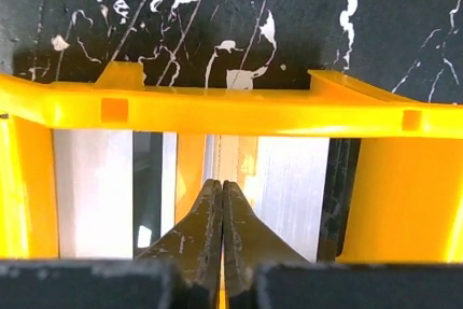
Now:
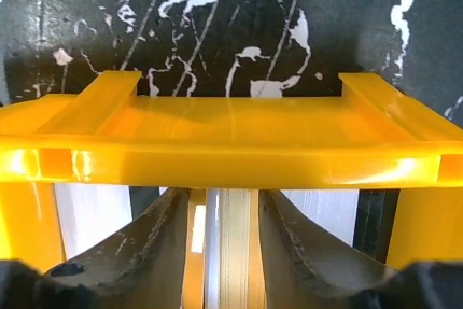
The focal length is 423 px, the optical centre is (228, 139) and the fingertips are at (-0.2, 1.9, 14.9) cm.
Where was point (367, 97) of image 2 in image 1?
[330, 79]
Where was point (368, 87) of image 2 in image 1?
[328, 73]
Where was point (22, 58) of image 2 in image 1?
[21, 43]
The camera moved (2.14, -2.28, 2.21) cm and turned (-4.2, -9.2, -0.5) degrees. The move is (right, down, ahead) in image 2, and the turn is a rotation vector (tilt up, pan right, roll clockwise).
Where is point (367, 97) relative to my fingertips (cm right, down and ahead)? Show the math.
Same point in image 1: (330, 79)
Lens distortion: small
Corrected for the turn = (330, 79) rotated by (4.2, 9.2, 0.5) degrees = (408, 44)
Parallax in y = 44 - 97 = -53 px
Pixels from centre = 44 - 139 = -95 px
Depth = (focal length · move down - pixels from centre · move ahead) / parallax = (423 · (-2.28) - (-95) · 2.21) / (-53) = (-964.44 - (-209.95)) / (-53) = -754.49 / (-53) = 14.2 cm
Right of the camera = (x - centre x) · depth / focal length = (367 - 228) · 14.2 / 423 = 4.7 cm
Down from the camera = (y - centre y) · depth / focal length = (97 - 139) · 14.2 / 423 = -1.4 cm
Offset = (right, down, depth) - fingertips = (4.7, -1.4, 14.2) - (-0.2, 1.9, 14.9) = (4.9, -3.3, -0.7) cm
Between the fingers? no
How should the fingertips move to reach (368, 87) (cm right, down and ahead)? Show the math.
Same point in image 1: (328, 73)
Lens distortion: small
Corrected for the turn = (328, 73) rotated by (4.2, 9.2, 0.5) degrees = (406, 38)
Parallax in y = 38 - 87 = -49 px
Pixels from centre = 38 - 139 = -101 px
Depth = (focal length · move down - pixels from centre · move ahead) / parallax = (423 · (-2.28) - (-101) · 2.21) / (-49) = (-964.44 - (-223.21)) / (-49) = -741.23 / (-49) = 15.1 cm
Right of the camera = (x - centre x) · depth / focal length = (368 - 228) · 15.1 / 423 = 5.0 cm
Down from the camera = (y - centre y) · depth / focal length = (87 - 139) · 15.1 / 423 = -1.9 cm
Offset = (right, down, depth) - fingertips = (5.0, -1.9, 15.1) - (-0.2, 1.9, 14.9) = (5.2, -3.8, 0.2) cm
Between the fingers? no
